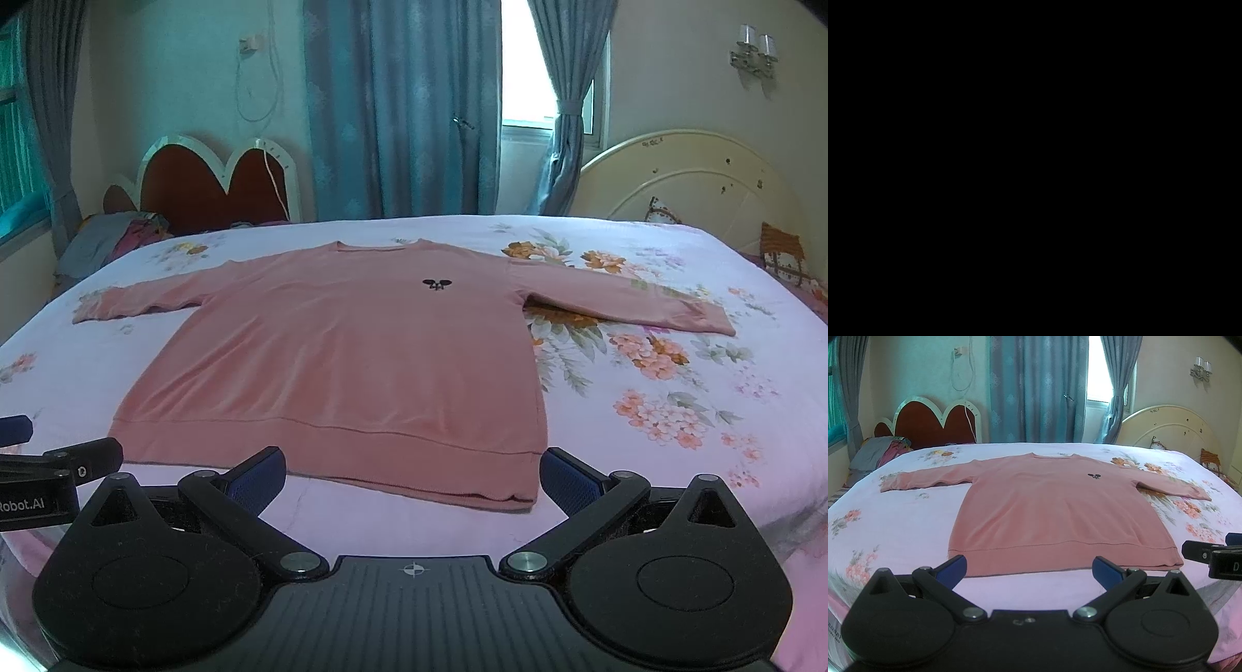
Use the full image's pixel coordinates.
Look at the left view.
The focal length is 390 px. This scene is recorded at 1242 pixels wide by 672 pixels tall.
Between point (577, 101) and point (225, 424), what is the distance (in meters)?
1.697

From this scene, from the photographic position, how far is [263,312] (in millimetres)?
529

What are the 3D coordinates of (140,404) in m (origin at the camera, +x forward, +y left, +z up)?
(0.362, 0.314, -0.053)

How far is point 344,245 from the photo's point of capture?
2.474ft

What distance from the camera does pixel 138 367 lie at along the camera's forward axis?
424 mm

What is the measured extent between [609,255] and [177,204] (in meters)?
2.050

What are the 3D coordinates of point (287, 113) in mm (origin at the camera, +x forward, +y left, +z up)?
(1479, 588, 1147)

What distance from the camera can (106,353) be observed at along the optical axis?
45.6 centimetres

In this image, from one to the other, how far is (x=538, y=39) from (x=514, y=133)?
467 mm

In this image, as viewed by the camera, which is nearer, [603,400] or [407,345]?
[603,400]

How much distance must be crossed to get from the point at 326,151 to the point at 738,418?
171.7 centimetres

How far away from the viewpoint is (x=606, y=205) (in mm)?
1526

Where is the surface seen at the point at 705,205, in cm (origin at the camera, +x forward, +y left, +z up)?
(138.8, -145.1, 75.9)

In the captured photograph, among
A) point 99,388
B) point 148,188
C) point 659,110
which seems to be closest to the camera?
point 99,388

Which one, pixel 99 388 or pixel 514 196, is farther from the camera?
pixel 514 196

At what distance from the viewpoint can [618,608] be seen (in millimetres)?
42

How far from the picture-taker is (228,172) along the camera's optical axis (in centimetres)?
160.7

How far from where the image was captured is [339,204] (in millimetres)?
1638

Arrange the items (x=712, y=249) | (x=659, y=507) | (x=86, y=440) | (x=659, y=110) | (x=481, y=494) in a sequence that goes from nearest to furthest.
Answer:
(x=659, y=507) → (x=481, y=494) → (x=86, y=440) → (x=712, y=249) → (x=659, y=110)

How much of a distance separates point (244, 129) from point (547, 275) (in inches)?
66.78

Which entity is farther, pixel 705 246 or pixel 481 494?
pixel 705 246

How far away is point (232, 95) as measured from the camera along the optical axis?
141.7 centimetres

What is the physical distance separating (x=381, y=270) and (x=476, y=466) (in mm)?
428
